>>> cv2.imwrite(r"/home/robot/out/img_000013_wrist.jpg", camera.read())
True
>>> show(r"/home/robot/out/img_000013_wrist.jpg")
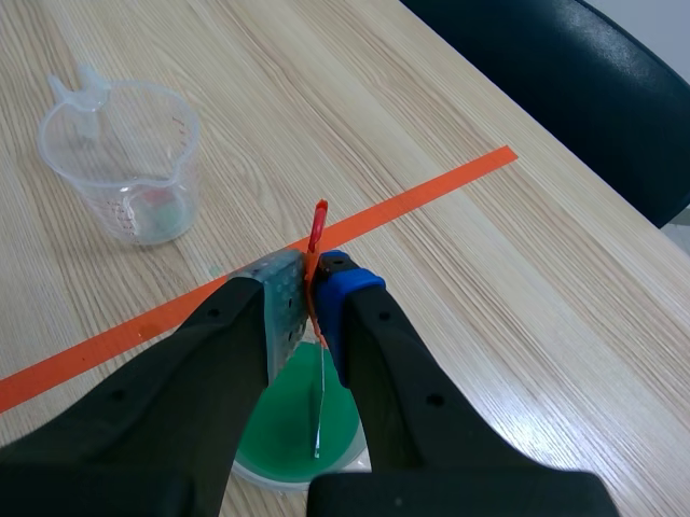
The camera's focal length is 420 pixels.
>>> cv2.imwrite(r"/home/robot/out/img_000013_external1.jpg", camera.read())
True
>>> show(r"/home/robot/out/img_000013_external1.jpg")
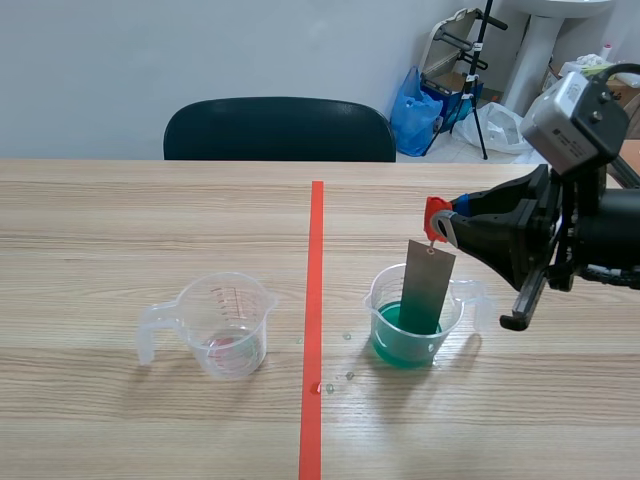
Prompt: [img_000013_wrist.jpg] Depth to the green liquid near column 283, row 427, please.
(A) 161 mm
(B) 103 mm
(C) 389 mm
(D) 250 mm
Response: (D)

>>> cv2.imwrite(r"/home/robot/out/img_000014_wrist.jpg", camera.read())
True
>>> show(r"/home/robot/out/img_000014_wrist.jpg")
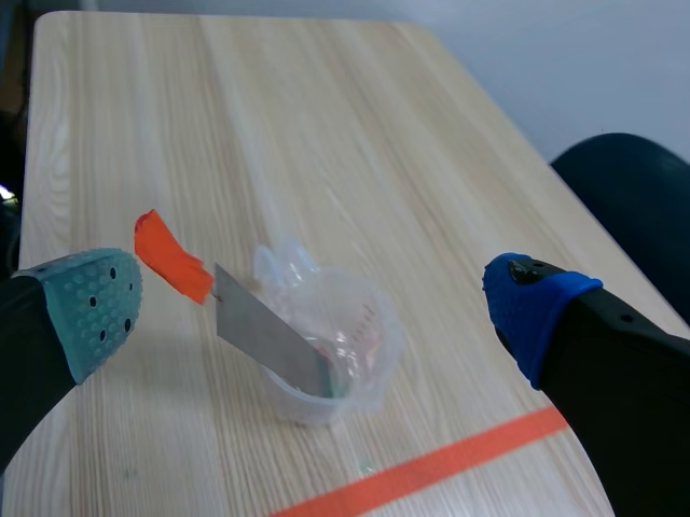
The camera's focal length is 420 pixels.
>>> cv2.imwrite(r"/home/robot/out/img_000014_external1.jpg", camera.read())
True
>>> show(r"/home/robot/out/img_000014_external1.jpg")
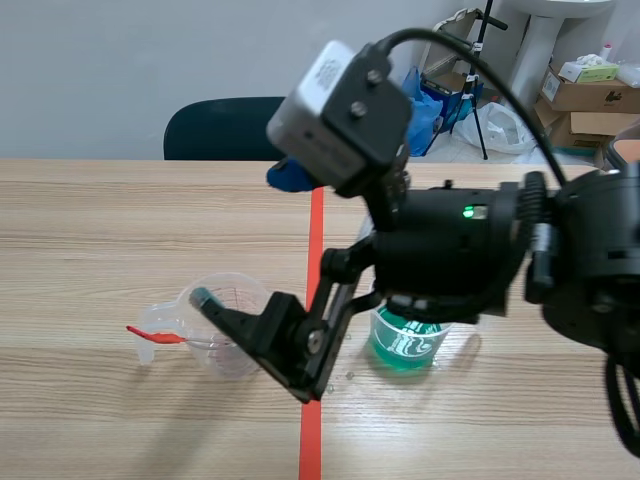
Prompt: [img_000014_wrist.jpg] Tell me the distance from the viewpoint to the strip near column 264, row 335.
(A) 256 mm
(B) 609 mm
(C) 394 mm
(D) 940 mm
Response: (A)

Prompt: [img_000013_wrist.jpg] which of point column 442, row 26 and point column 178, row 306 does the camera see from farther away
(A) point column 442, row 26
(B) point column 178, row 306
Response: (A)

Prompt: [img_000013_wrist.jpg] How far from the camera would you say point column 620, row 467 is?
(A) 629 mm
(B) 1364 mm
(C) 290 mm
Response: (C)

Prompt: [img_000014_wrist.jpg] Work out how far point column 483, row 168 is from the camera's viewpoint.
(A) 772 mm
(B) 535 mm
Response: (B)

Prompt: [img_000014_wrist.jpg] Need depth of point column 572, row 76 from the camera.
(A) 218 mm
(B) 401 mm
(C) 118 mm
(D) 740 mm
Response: (D)

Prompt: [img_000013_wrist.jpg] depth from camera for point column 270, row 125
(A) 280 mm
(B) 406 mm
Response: (B)

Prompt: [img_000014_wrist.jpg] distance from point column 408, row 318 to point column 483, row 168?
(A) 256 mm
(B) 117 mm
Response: (A)

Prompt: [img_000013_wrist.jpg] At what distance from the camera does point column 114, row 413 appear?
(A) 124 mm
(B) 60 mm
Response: (B)

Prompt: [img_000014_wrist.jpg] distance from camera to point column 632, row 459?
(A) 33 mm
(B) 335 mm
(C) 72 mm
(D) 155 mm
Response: (C)

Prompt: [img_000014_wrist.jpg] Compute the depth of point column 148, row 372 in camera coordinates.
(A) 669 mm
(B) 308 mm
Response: (B)

